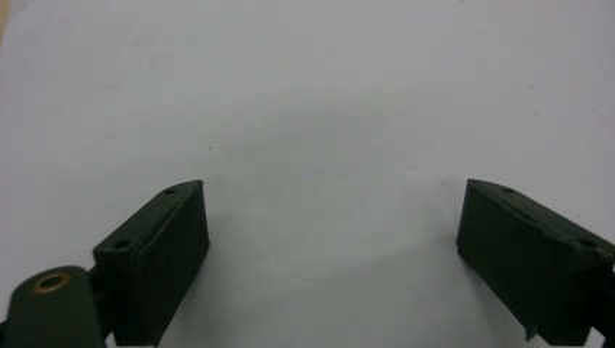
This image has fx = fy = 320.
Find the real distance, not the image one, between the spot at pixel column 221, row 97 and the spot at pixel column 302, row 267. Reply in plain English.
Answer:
3.6in
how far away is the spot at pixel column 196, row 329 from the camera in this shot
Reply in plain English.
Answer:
The spot at pixel column 196, row 329 sits about 4.4in away.
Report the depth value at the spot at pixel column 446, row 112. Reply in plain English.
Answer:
6.1in.
